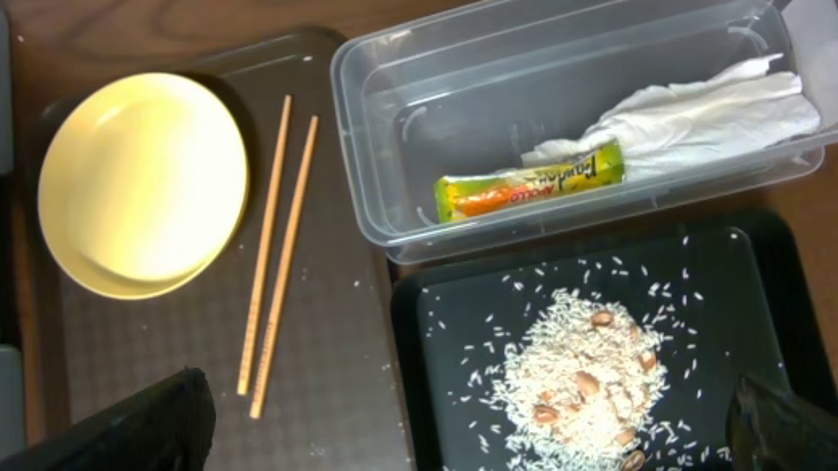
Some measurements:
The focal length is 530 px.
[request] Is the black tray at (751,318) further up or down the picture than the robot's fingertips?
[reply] up
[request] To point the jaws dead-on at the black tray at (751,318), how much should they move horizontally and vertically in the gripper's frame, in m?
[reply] right by 0.199; down by 0.137
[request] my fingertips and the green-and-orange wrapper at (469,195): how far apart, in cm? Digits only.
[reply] 28.2
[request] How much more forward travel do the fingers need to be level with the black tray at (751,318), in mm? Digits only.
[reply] 232
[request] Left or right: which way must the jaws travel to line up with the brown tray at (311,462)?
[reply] left
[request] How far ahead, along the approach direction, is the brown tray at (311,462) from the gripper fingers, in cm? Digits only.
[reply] 20.8
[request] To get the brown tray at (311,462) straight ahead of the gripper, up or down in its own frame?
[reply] down
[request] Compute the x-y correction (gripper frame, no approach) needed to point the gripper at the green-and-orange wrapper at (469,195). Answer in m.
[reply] right by 0.003; down by 0.063
